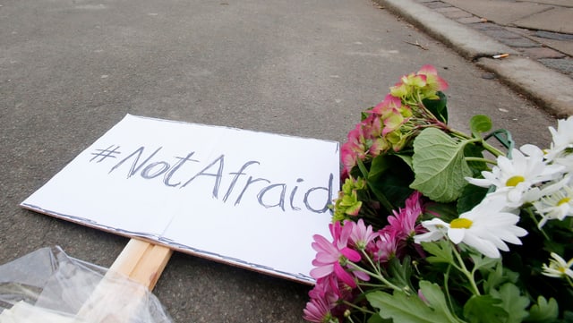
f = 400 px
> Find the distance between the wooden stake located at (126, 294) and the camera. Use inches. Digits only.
18.5
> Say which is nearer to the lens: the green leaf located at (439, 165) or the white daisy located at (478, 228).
white daisy
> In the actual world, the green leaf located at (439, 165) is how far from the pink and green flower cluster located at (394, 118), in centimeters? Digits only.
7.3
